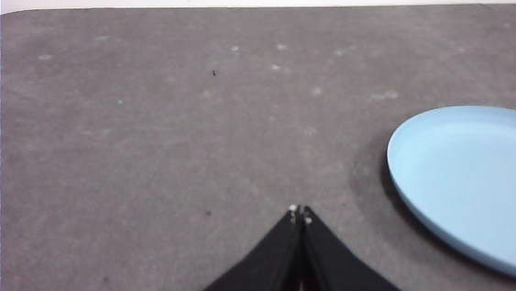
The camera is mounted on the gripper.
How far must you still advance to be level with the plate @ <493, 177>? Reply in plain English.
Looking down the gripper's axis, the fingertips are behind the plate @ <493, 177> by 7.7in.
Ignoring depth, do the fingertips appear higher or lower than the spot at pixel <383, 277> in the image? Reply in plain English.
In the image, the fingertips appear higher than the spot at pixel <383, 277>.
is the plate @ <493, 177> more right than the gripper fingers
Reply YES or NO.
YES.
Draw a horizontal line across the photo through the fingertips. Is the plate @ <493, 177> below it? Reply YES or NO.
NO.
